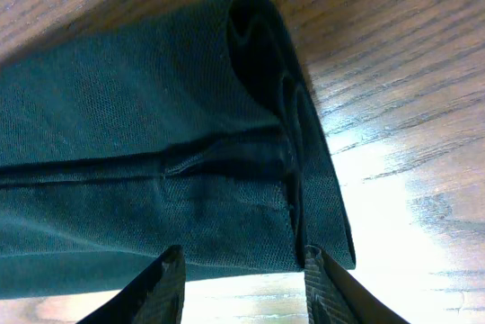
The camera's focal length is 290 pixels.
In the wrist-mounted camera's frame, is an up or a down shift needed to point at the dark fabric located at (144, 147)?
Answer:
up
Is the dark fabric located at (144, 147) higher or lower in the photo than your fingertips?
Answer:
higher
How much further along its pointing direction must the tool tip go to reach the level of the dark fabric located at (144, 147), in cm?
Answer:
4.2 cm
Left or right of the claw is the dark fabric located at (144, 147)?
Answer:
left
